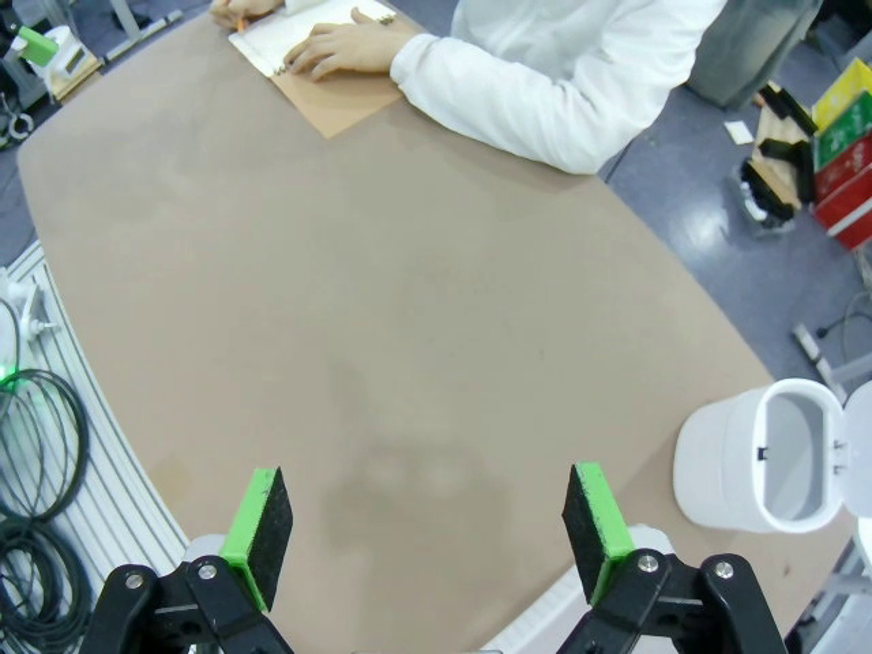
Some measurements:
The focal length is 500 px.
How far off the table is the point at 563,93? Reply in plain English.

It's 8.0 centimetres up.

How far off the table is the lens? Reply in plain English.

It's 46.2 centimetres up.

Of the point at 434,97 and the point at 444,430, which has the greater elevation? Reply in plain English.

It's the point at 434,97.

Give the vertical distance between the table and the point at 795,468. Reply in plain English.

Its height is 6.6 centimetres.

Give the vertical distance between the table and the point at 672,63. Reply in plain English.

It's 13.4 centimetres up.

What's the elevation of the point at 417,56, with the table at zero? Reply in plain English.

Its height is 6.4 centimetres.

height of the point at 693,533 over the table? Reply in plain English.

It's 0.0 centimetres up.

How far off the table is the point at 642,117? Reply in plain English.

Its height is 7.8 centimetres.

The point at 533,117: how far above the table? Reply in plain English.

It's 6.4 centimetres up.

